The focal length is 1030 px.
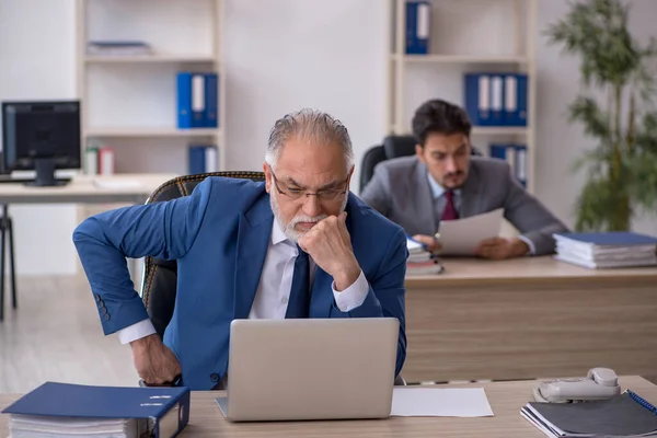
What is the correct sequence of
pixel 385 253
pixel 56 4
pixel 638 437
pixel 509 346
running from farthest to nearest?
pixel 56 4
pixel 509 346
pixel 385 253
pixel 638 437

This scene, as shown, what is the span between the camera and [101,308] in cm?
213

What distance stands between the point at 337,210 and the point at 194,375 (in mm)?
479

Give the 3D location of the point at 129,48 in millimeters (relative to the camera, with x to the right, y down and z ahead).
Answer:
(-1189, -1018, 6133)

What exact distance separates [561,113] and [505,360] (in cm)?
377

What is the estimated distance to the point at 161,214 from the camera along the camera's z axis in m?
2.22

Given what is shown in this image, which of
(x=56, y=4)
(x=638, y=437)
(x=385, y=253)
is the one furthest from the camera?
(x=56, y=4)

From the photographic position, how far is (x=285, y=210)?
6.82ft

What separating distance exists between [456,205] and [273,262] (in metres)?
1.68

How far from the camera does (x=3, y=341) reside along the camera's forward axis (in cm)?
487

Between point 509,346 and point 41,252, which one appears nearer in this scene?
point 509,346

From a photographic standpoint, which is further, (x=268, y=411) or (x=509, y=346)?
(x=509, y=346)

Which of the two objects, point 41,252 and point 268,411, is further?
point 41,252

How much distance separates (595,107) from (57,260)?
3.48 metres

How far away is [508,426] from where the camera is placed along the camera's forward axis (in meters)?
1.78

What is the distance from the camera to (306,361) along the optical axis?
1.70 m

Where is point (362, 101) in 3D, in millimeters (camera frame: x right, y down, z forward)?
(221, -753, 6562)

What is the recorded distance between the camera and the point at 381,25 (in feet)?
21.4

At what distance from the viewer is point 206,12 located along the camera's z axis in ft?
21.0

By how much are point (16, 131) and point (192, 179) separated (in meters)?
2.94

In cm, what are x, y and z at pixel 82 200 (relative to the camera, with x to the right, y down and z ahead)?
(-119, -9, 498)

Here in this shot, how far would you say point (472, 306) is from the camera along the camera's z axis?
3.18 meters

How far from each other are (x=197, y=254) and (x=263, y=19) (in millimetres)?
4430
